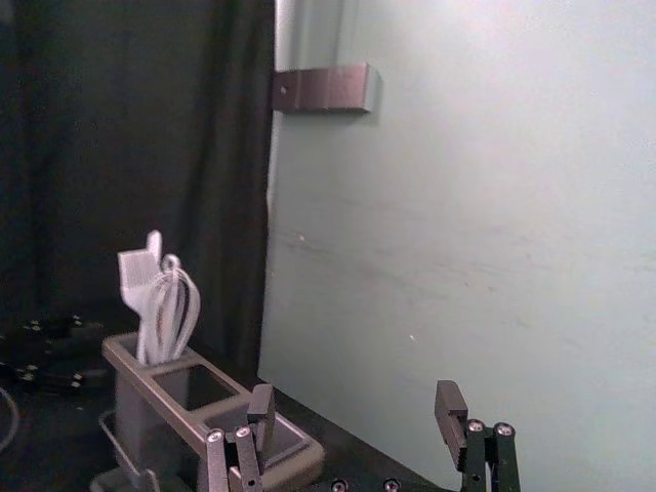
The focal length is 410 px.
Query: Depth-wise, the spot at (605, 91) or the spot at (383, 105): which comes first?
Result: Closer: the spot at (605, 91)
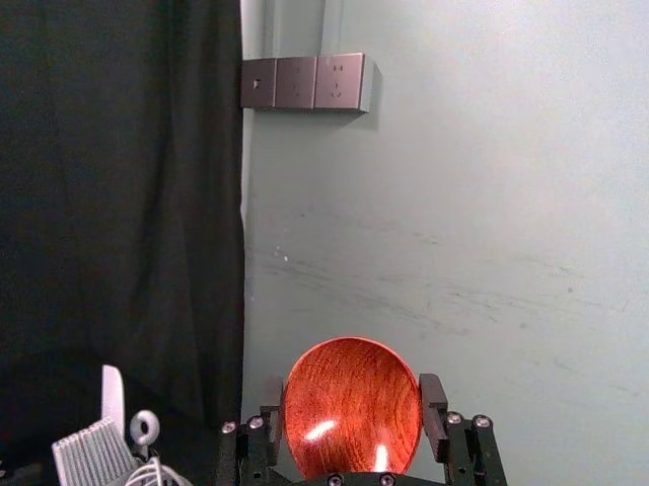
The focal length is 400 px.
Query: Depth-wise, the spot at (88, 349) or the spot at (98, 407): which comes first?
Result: Closer: the spot at (98, 407)
